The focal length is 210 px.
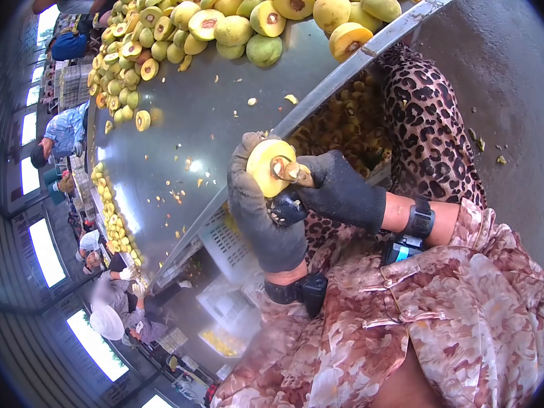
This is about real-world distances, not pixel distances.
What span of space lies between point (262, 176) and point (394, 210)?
0.159 metres

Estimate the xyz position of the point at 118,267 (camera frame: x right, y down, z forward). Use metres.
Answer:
(-1.187, 0.490, 1.242)

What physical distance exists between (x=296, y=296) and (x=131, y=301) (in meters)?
1.647

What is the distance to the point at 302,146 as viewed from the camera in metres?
0.556

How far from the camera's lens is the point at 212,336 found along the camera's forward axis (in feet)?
4.683

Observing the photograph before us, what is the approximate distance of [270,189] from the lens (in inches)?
9.39

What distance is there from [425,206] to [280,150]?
0.189 m

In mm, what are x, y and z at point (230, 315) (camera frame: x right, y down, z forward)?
(-264, 700, 1159)

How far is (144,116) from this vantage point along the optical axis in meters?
0.475

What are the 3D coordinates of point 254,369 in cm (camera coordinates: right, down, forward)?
(-2.0, 17.2, 16.7)

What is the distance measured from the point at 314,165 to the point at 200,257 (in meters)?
1.383

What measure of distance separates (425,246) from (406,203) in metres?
0.067

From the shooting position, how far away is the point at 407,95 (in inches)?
7.96

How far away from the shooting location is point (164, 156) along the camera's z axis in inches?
21.28

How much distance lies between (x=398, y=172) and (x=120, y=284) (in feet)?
6.371

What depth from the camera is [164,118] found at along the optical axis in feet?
1.594

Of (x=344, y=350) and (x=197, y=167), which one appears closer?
(x=344, y=350)

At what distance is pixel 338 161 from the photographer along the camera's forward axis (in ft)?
0.745

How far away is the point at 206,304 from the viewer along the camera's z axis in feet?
3.733
